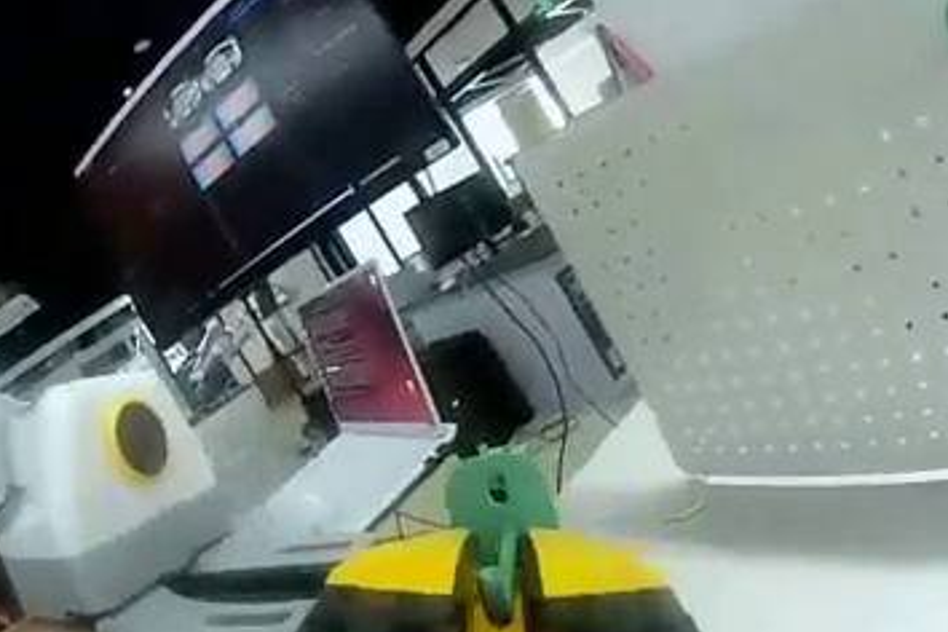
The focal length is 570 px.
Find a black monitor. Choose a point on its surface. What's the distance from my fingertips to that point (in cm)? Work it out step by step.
Where the fingertips would meet: pixel (537, 496), depth ≈ 12.8 cm
Black monitor: pixel (469, 212), depth ≈ 307.8 cm
Ahead = object depth − fingertip depth = 307.8 − 12.8 = 295.0 cm
Right of the fingertips ≈ -11.9 cm
Down from the fingertips ≈ -34.3 cm
Total distance = √(ahead² + right² + down²) = √(295.0² + (-11.9)² + (-34.3)²) = 297.2 cm
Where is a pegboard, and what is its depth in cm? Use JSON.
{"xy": [863, 258], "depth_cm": 30.8}
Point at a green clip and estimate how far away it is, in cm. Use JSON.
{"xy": [499, 499], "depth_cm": 12.6}
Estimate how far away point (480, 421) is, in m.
2.712
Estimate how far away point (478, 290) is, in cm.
268.3
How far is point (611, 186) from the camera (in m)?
0.426
